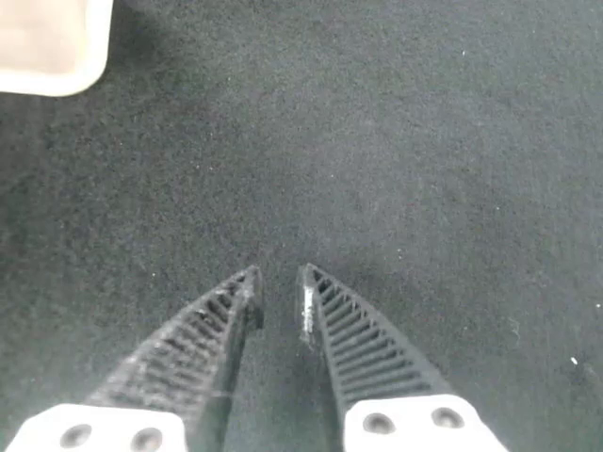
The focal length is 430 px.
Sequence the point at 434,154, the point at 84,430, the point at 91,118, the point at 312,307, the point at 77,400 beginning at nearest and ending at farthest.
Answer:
the point at 84,430 → the point at 312,307 → the point at 77,400 → the point at 91,118 → the point at 434,154

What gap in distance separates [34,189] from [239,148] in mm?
75

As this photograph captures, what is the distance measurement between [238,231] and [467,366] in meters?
0.105

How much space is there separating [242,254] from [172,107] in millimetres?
65

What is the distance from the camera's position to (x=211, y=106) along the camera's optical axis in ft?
0.574

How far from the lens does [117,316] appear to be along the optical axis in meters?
0.148

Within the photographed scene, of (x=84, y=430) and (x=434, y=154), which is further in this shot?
(x=434, y=154)

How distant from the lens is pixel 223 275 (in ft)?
0.521

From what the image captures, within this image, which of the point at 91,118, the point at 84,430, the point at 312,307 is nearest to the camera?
the point at 84,430

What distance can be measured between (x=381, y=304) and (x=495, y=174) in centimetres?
8.3

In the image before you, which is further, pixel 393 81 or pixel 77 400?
pixel 393 81

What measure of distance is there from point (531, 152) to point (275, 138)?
123 millimetres

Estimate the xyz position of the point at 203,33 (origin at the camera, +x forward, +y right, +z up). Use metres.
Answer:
(0.183, -0.040, 0.079)

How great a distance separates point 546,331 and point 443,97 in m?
0.113

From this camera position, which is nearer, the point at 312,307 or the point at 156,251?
the point at 312,307

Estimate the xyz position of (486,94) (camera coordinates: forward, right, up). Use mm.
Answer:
(207, 92, 60)

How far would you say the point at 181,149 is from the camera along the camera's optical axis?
0.168 m

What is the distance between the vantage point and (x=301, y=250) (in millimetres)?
168

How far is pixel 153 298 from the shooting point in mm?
152

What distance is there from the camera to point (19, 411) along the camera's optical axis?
0.442 ft

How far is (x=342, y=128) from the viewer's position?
18.6 cm

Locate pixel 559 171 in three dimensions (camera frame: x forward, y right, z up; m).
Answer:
(0.204, 0.125, 0.023)

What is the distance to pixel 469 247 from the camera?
0.604ft
